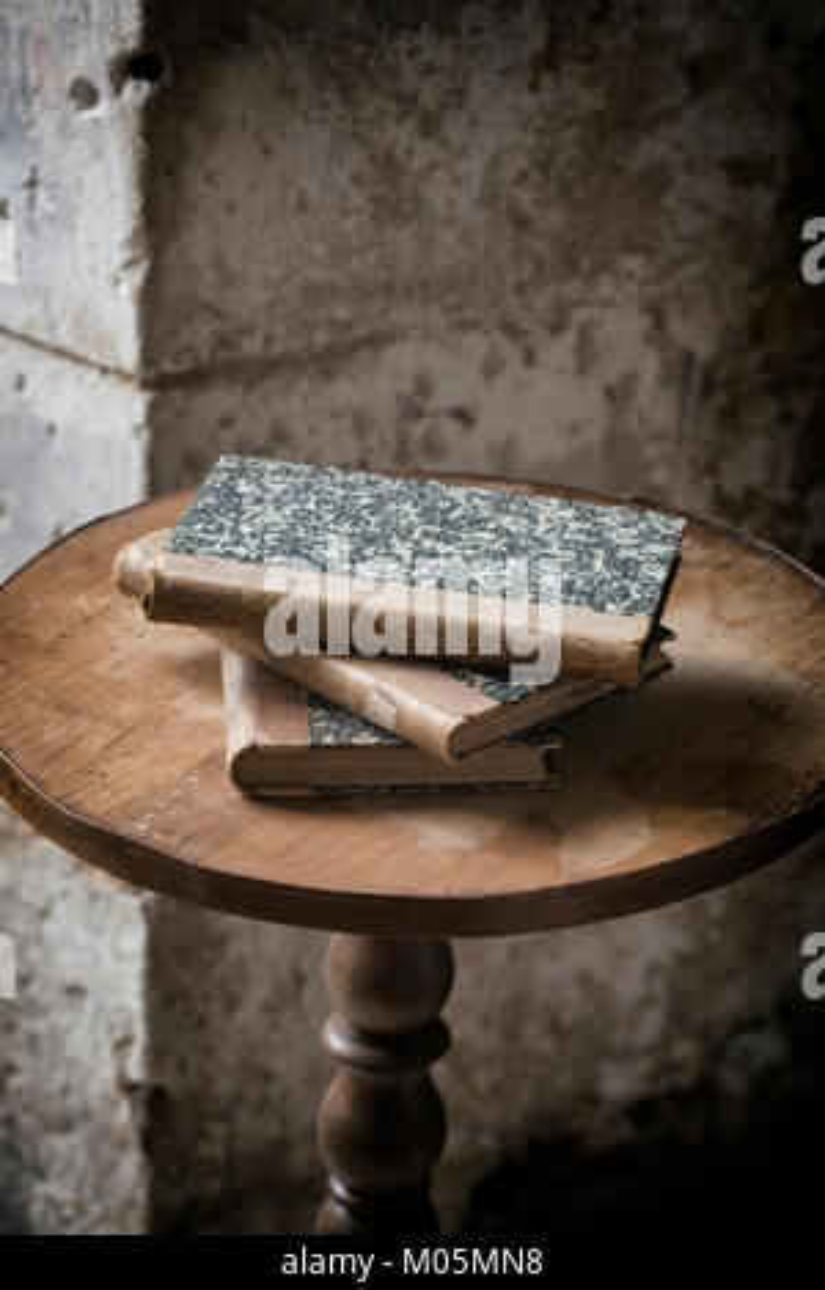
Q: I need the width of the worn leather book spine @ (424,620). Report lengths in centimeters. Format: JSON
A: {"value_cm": 3.0}
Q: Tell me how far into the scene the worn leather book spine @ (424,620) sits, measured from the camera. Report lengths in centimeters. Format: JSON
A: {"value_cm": 94.2}
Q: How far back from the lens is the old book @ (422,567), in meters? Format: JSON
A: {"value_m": 0.969}
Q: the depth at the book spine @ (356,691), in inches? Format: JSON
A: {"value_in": 37.0}
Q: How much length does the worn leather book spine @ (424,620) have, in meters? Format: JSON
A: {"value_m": 0.205}
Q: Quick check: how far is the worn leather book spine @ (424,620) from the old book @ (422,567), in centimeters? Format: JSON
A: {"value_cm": 3.4}
